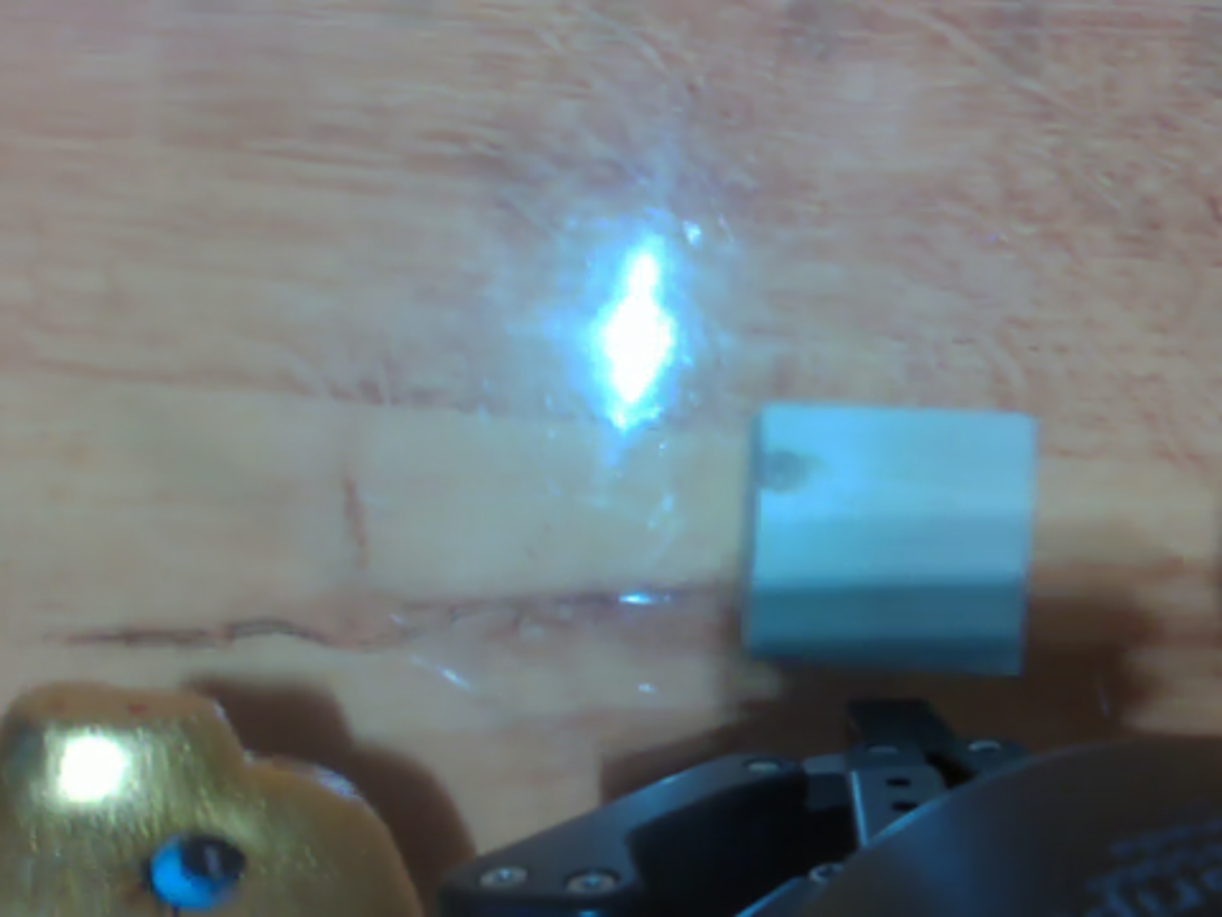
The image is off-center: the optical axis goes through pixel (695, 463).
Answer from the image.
With axes x right, y forward, z up, give the vector in centimetres that goes from the camera to the shiny golden piggy bank. Answer: (-9.2, 17.9, -5.4)
